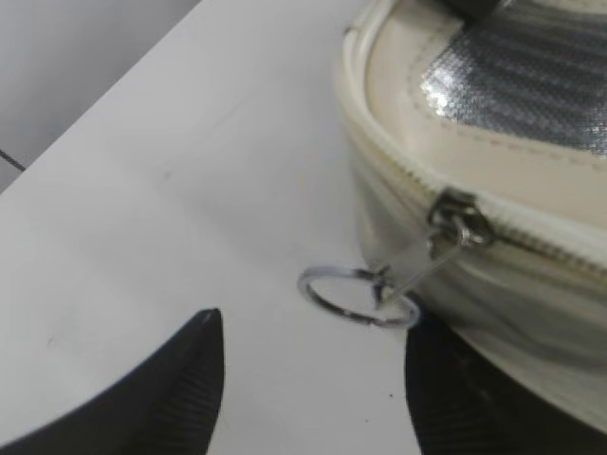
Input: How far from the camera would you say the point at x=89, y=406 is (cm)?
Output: 7.5 cm
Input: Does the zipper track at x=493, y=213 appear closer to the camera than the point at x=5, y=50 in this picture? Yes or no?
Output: yes
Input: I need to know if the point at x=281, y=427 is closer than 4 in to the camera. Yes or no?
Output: no
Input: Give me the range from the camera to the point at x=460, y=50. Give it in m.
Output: 0.103 m
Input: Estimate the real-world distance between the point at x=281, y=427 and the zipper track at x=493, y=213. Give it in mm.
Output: 162 mm
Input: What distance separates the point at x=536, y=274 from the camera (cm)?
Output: 8.8 cm
